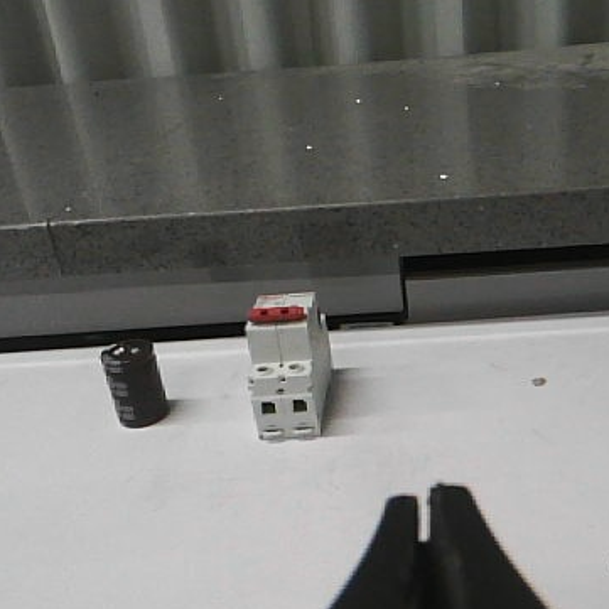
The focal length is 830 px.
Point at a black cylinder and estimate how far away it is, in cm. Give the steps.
Pixel: (132, 373)
Endpoints: (123, 341), (147, 424)
Size in the image = sqrt((147 - 123)^2 + (424 - 341)^2) = 86 px
Physical size: about 5.1 cm
Distance from the camera = focal length * physical size / size in the image = 830 * 5.1 / 86 = 49.2 cm
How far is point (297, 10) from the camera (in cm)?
107.6
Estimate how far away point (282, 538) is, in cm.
40.0
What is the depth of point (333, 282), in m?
0.583
